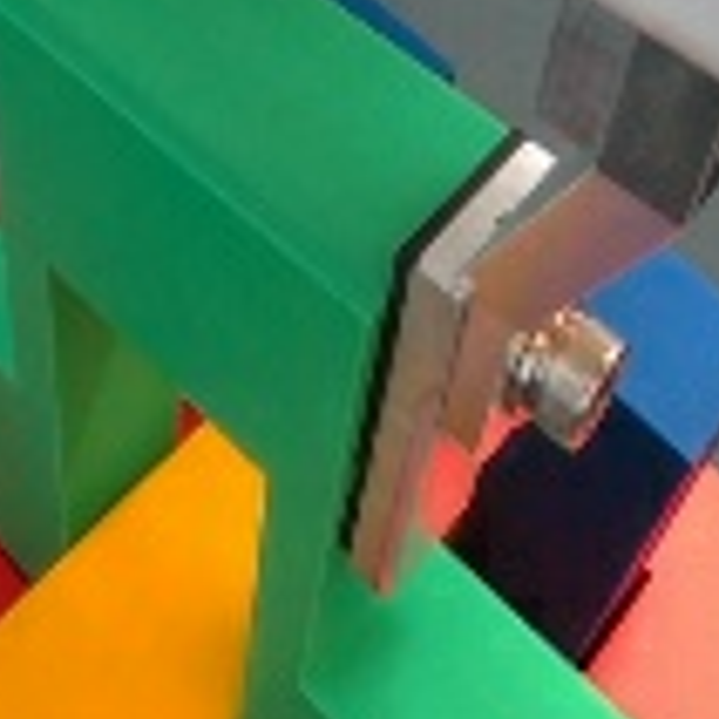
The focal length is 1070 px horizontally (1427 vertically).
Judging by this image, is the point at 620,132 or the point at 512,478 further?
the point at 512,478

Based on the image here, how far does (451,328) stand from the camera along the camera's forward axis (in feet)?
0.377

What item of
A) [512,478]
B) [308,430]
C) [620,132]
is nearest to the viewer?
[620,132]

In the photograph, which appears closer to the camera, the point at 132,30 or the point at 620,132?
the point at 620,132

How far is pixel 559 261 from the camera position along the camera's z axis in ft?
0.360

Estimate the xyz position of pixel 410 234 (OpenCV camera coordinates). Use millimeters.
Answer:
(5, -10, 125)

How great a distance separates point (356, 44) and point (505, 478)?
0.278 ft

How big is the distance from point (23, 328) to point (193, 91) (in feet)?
0.177

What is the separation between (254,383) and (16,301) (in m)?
0.054

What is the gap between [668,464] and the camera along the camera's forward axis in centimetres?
18.4

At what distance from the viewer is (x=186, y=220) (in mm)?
131

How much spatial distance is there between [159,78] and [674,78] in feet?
0.205

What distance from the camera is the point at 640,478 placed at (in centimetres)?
18.8

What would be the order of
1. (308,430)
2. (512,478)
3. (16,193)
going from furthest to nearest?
(512,478)
(16,193)
(308,430)

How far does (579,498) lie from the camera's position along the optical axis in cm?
19.8

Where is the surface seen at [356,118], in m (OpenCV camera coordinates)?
(-0.001, -0.022, 0.136)

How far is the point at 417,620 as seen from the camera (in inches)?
6.64

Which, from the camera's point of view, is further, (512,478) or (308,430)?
(512,478)

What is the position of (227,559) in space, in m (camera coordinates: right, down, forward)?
(-0.023, 0.026, 0.183)

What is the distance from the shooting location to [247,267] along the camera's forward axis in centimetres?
12.7

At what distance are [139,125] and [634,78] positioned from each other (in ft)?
0.191

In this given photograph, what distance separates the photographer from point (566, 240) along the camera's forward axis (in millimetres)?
109
